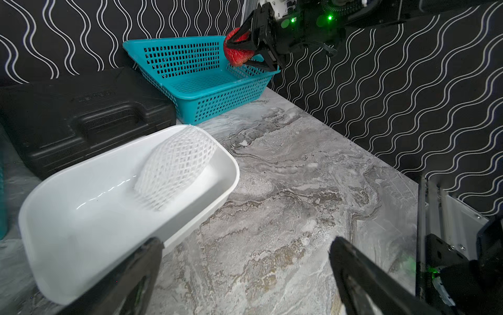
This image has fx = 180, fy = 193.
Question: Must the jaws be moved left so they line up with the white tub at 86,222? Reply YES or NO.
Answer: YES.

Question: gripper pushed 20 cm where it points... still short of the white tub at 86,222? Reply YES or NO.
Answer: NO.

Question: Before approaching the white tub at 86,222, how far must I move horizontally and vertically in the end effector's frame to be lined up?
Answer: 22.6 cm left, 10.9 cm down.

